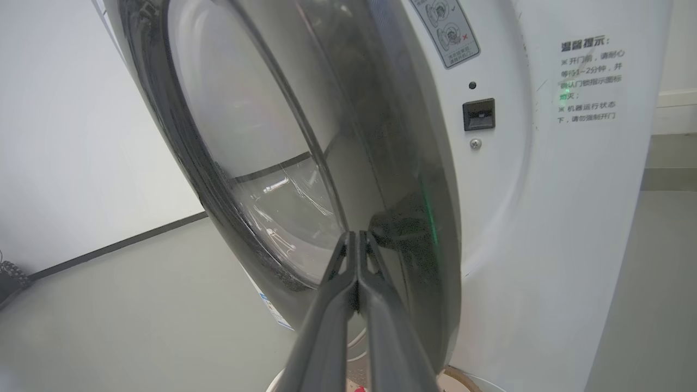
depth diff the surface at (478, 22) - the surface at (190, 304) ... -66 cm
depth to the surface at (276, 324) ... 67 cm
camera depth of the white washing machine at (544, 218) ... 18 cm
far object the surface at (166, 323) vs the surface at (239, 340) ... the surface at (166, 323)
